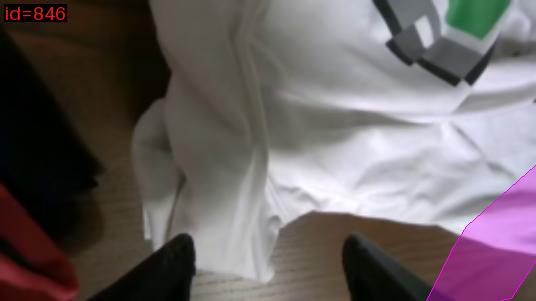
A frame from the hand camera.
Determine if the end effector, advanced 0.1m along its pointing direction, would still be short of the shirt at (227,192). Nope.
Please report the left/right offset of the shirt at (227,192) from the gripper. 0.022m to the left.
